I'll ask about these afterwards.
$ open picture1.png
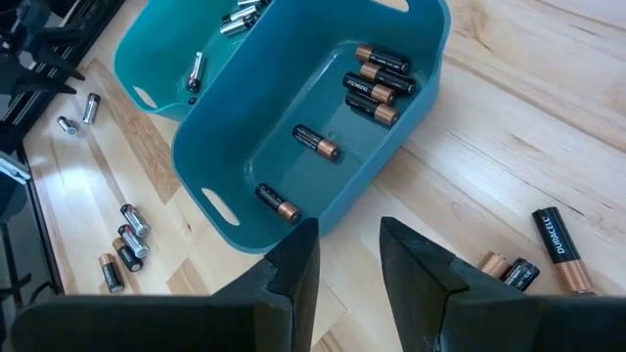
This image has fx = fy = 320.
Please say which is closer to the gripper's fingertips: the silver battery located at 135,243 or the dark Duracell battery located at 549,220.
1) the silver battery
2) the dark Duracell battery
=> 2
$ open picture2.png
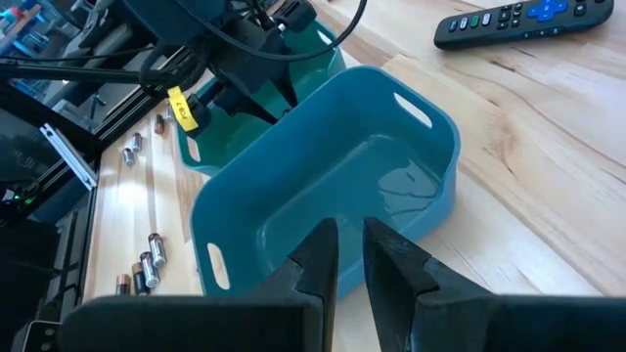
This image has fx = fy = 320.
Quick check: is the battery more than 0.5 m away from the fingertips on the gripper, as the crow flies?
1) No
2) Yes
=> 1
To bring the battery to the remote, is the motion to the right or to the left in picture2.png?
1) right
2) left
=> 1
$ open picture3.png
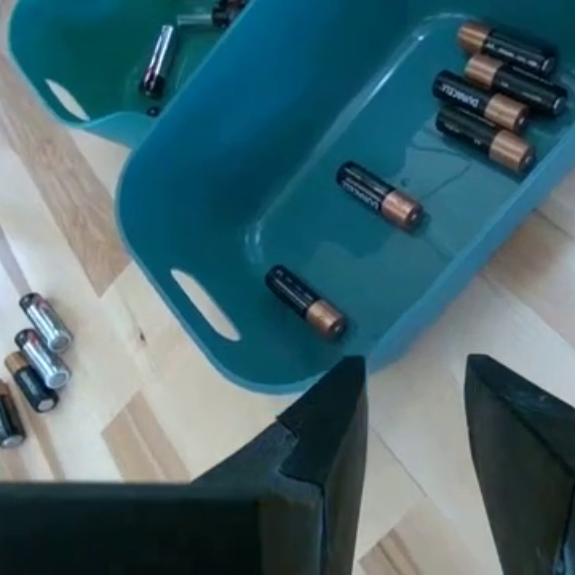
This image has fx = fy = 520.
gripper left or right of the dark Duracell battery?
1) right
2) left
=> 2
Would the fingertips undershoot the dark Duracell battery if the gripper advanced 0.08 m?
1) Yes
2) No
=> 1
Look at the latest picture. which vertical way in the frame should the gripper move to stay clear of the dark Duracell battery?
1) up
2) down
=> 2
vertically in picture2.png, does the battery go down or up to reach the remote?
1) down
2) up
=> 2
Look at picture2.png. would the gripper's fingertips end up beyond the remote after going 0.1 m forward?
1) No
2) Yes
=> 1
